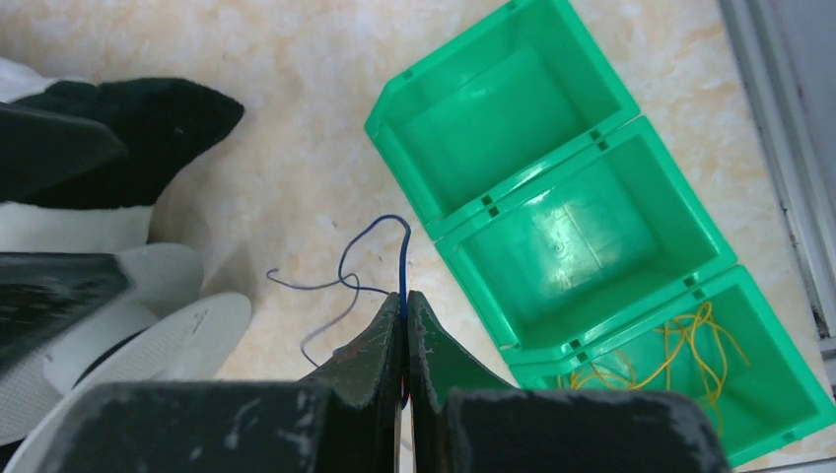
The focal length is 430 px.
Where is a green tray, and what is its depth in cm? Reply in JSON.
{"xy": [515, 96], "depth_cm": 38.4}
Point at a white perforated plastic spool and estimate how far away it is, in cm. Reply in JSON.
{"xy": [181, 350], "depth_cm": 33.0}
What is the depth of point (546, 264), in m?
0.382
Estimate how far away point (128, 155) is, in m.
0.328
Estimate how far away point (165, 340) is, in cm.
29.3
